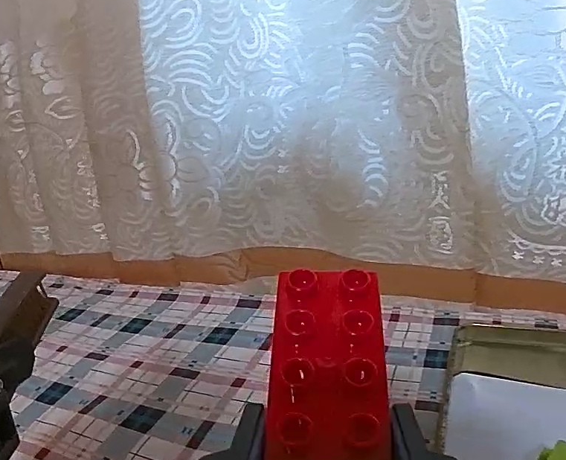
Which one is more in the foreground, the spot at column 397, row 386 or the spot at column 43, row 135? the spot at column 397, row 386
Which one is more in the foreground, the spot at column 262, row 106 or the spot at column 261, row 399? the spot at column 261, row 399
Which one is more in the foreground, the spot at column 449, row 228 or the spot at column 324, row 227? the spot at column 449, row 228
distance the spot at column 261, row 399 and the spot at column 194, row 87 259 mm
Depth to the spot at column 194, row 87, please. 377 mm
Distance, the spot at column 262, row 106 to the spot at column 43, row 135? 256 mm
